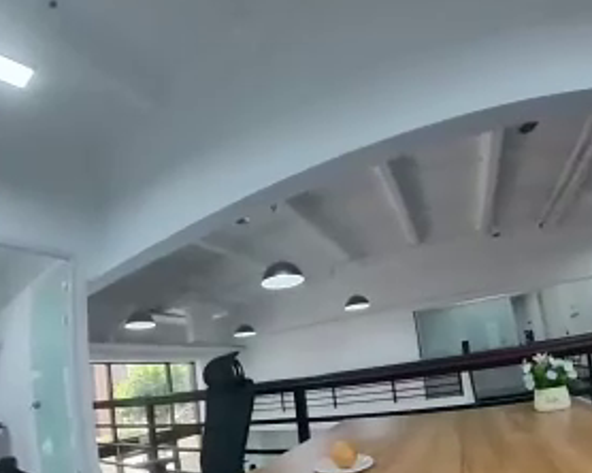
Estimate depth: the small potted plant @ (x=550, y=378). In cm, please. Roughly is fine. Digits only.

82

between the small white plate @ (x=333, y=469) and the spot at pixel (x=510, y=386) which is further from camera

spot at pixel (x=510, y=386)

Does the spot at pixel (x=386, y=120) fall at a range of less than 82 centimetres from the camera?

No

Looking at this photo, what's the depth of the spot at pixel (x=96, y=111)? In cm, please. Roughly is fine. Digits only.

271

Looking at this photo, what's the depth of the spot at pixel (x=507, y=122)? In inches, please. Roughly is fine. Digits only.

64

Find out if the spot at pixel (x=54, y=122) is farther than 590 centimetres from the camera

No

